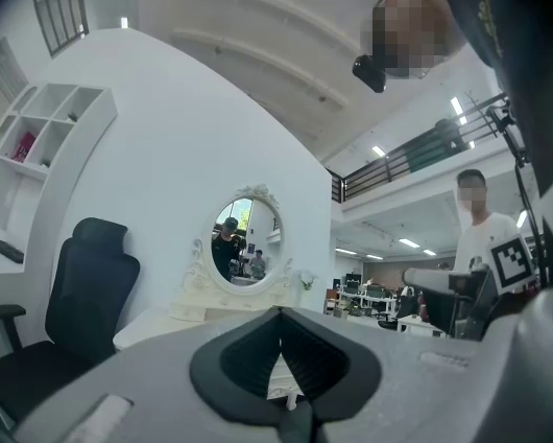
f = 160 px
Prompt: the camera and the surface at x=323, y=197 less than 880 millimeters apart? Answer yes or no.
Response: No.

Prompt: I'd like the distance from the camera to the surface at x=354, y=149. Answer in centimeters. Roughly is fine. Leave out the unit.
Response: 445

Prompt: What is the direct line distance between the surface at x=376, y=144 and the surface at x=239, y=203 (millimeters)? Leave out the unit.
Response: 4885

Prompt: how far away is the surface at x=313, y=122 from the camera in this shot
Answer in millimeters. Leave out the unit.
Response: 4534

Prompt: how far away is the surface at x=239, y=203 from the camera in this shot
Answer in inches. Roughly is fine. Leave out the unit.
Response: 40

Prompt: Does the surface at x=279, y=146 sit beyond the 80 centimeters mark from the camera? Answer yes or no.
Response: Yes.

